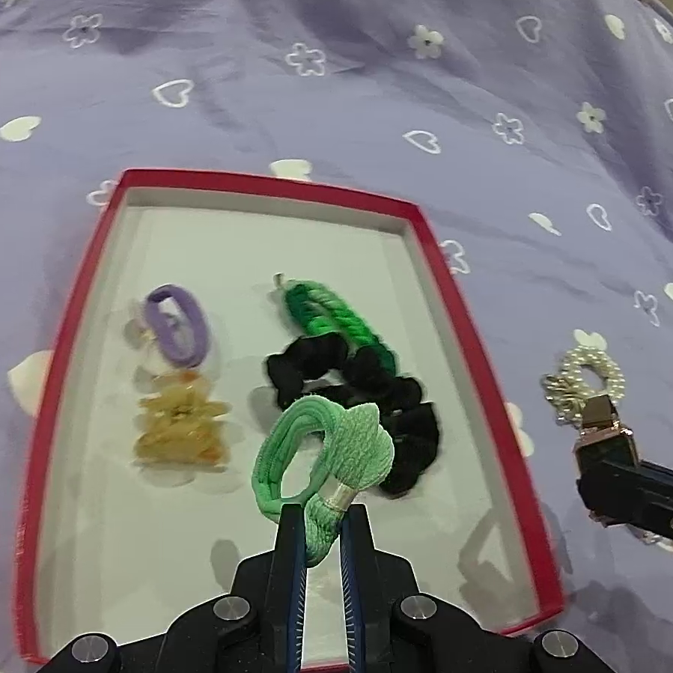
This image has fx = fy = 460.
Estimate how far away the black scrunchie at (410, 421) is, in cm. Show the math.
Real span ≈ 8.6 cm
Edges: (288, 345), (432, 461)
Span in the image = √((432 − 288)² + (461 − 345)²) = 185 px
Distance from the camera = focal length × real span / span in the image = 460 × 8.6 / 185 = 21.4 cm
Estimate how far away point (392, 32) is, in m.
0.370
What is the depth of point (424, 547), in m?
0.198
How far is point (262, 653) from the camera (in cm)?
7.2
